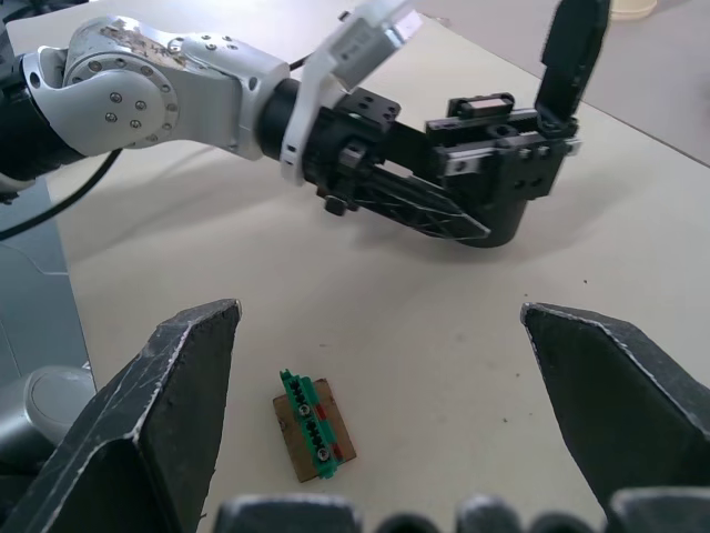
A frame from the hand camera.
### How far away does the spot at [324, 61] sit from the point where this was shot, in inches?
8.0

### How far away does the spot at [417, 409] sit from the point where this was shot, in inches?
7.7

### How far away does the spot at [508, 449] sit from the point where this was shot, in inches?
7.1

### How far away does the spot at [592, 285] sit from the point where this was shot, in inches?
9.1

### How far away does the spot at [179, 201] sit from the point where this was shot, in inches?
11.7

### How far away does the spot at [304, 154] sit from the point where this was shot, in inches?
9.0

